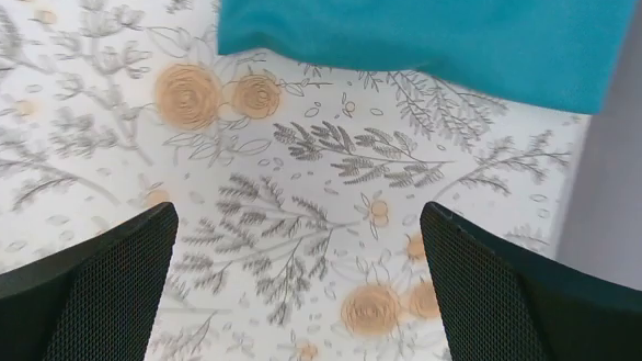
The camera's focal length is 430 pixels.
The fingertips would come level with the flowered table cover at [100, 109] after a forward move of 4.0 inches.
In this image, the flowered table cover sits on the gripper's left.
